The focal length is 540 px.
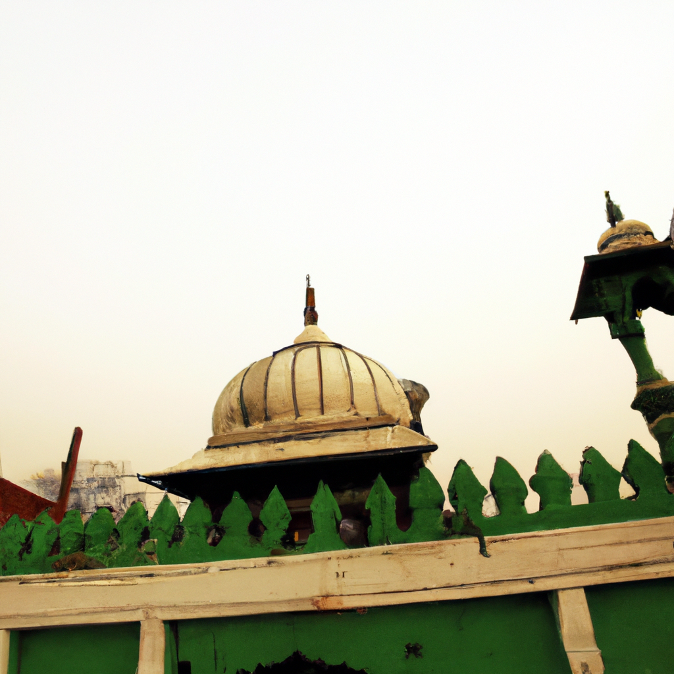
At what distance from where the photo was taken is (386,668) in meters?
2.85

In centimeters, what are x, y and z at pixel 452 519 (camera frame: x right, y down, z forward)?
(62, 99, 293)

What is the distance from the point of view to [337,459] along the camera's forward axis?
13.9 ft

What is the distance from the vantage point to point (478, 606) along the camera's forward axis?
2.83 meters

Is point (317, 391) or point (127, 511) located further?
point (317, 391)

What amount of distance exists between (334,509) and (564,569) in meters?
1.23

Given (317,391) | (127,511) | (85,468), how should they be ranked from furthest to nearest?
(85,468)
(317,391)
(127,511)

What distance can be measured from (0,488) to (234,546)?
277cm

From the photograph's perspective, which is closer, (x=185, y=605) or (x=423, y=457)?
(x=185, y=605)

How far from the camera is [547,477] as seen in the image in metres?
2.92

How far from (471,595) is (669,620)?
38.3 inches

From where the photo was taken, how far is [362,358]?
226 inches

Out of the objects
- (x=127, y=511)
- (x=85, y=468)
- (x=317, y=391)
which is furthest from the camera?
(x=85, y=468)

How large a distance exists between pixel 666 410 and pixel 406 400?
278 cm

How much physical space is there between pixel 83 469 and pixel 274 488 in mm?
21806

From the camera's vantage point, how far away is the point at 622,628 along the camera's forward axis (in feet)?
8.91

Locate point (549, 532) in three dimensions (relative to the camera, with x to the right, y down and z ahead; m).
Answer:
(1.10, 1.01, 2.80)

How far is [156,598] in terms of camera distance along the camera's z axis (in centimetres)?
302

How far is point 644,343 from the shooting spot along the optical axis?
3.64 m

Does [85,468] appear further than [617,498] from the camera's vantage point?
Yes

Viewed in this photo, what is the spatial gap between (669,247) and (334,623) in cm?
313

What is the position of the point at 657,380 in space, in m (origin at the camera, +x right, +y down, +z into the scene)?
(2.05, 0.28, 3.46)

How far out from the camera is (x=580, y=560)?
274 cm
